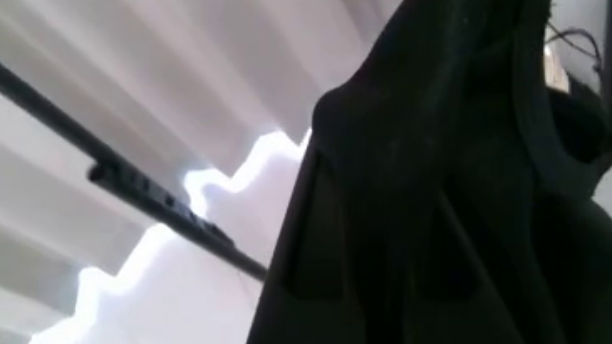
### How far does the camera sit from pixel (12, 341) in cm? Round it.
136 cm

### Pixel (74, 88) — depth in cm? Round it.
102 cm

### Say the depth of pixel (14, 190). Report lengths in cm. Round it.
108 cm

